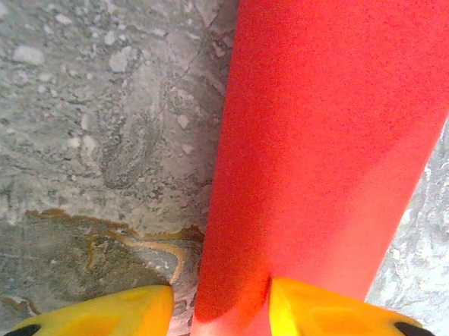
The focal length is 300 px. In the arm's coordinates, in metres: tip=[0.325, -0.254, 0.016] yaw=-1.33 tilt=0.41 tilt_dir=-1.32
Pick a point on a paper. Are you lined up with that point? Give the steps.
Paper: at (320, 129)
Spot straight below the gripper: (214, 294)
Offset right in the image ~ 0.029 m
Offset up in the image ~ 0.050 m
Image right, in the arm's axes = (cos(yaw), sin(yaw)) = (cos(-1.33), sin(-1.33)) = (0.238, -0.971)
Image up, in the arm's axes = (-sin(yaw), cos(yaw)) = (0.971, 0.238)
Move = offset right * image right + offset up * image up = 0.029 * (0.238, -0.971) + 0.050 * (0.971, 0.238) = (0.055, -0.016) m
Goal = tip + move = (0.325, -0.254) + (0.055, -0.016) = (0.380, -0.270) m
Distance to move = sqrt(0.055**2 + (-0.016)**2) = 0.057 m
Lined up (within 0.02 m)? 0.057 >= 0.02, so no
